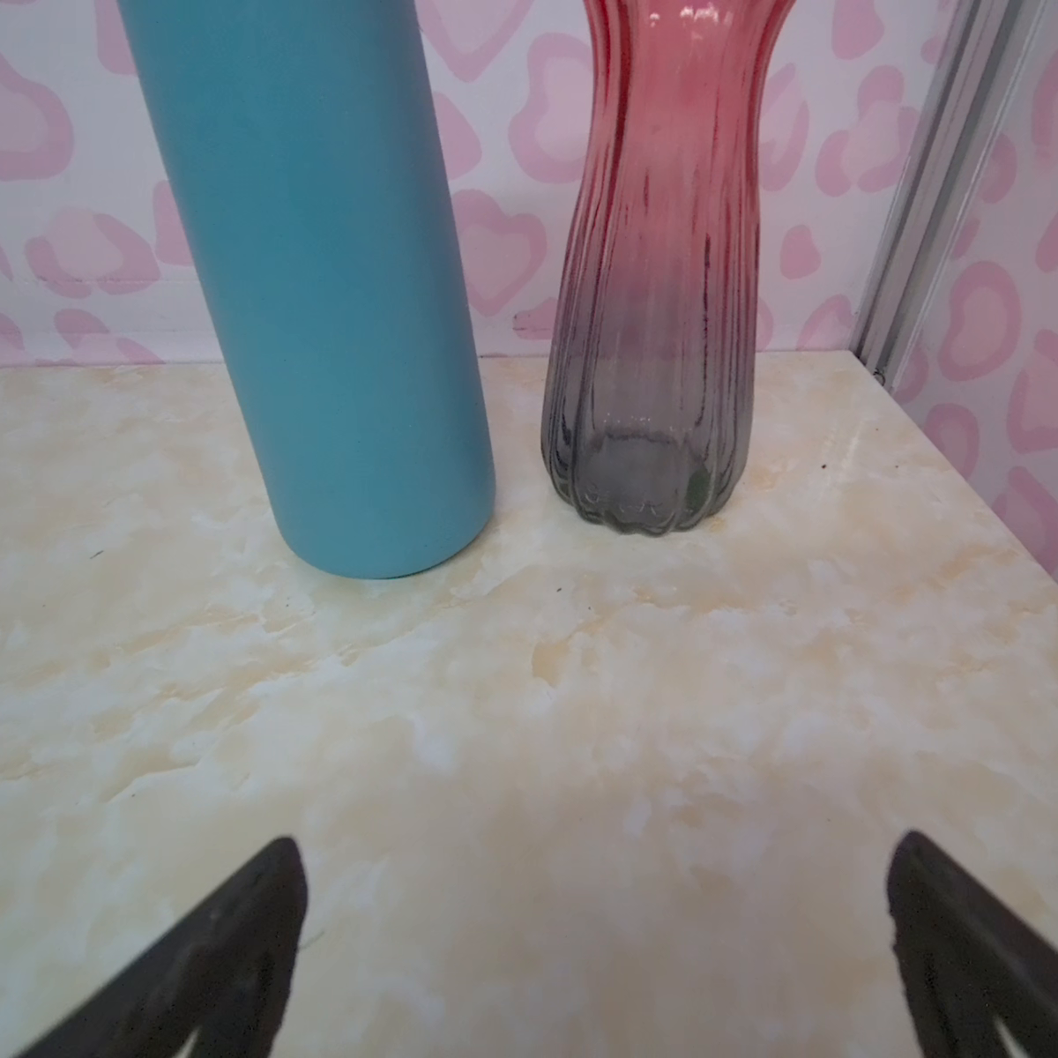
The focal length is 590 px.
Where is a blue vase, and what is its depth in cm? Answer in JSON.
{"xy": [291, 104], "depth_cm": 16.0}
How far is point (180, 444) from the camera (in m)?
0.327
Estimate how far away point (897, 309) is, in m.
0.441
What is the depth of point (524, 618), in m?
0.250
